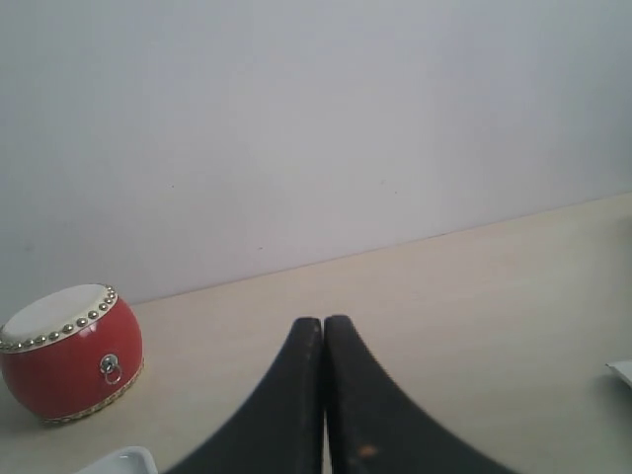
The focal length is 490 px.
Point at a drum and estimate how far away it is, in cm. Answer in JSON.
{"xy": [69, 350], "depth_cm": 47.5}
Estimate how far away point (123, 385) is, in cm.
51.7
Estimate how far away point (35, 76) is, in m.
0.60
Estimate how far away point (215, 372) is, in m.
0.52
